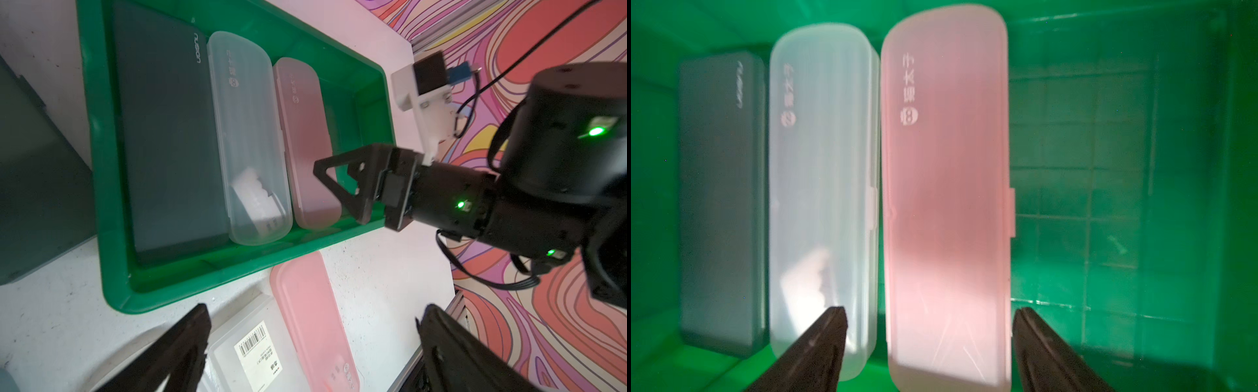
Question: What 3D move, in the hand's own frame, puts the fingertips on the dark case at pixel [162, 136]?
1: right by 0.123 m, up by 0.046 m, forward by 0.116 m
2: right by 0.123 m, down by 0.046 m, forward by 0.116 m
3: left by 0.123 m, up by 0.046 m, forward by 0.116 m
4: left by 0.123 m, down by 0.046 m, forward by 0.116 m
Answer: 3: left by 0.123 m, up by 0.046 m, forward by 0.116 m

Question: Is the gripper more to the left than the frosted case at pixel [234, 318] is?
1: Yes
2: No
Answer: 2: No

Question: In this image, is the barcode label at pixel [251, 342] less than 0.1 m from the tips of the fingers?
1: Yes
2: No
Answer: 2: No

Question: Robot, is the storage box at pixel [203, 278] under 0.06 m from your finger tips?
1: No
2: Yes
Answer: 1: No

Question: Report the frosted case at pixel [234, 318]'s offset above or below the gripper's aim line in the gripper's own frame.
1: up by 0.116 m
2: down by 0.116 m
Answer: 2: down by 0.116 m

